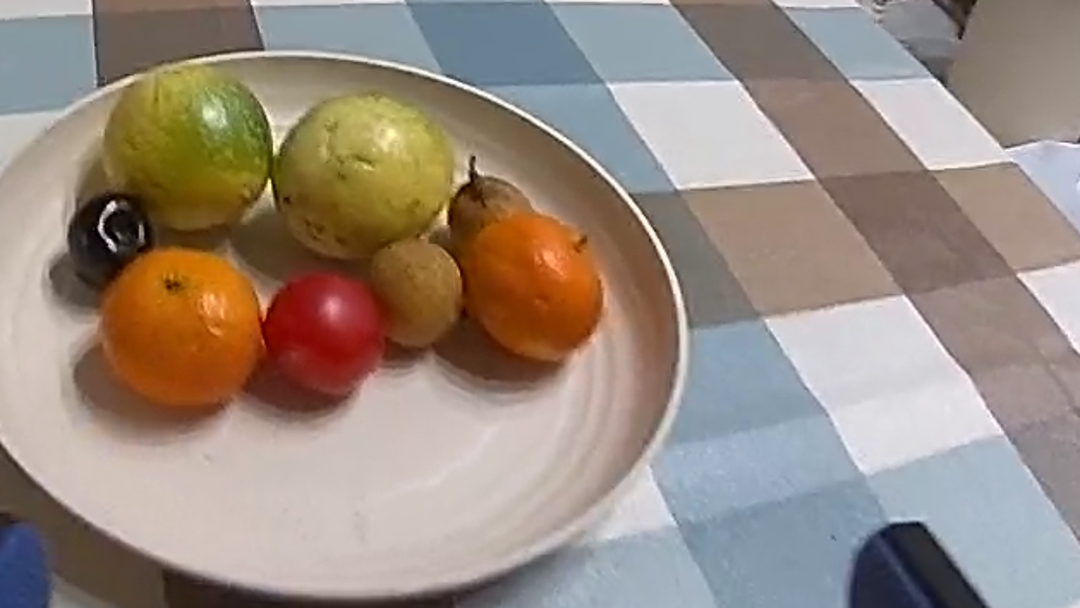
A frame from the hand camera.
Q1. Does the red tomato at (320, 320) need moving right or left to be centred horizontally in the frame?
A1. Right

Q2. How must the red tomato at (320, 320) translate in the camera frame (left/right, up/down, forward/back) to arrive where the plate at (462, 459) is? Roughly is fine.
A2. Right by 37 millimetres, down by 38 millimetres and forward by 8 millimetres

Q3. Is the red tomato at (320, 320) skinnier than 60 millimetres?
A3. Yes

